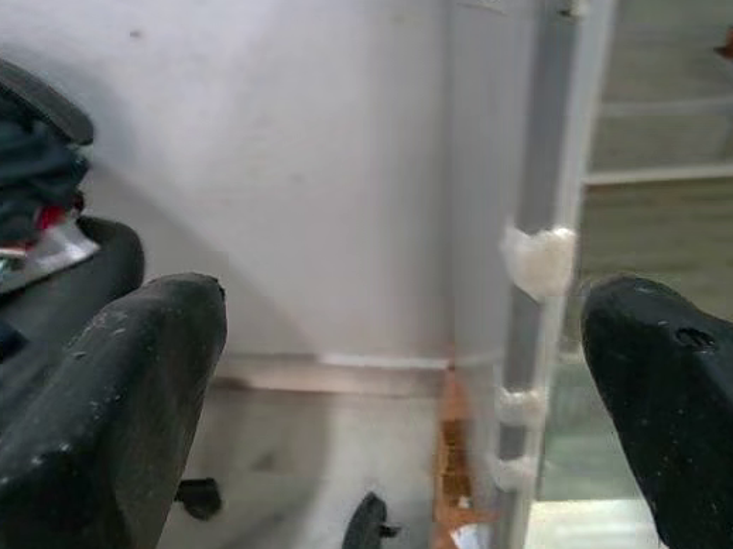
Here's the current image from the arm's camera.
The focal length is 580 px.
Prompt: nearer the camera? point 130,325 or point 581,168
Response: point 130,325

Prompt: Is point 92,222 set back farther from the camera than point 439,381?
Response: No

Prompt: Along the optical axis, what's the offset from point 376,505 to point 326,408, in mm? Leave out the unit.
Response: 157

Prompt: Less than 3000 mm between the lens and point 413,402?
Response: Yes

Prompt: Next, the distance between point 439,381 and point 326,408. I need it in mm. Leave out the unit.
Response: 209

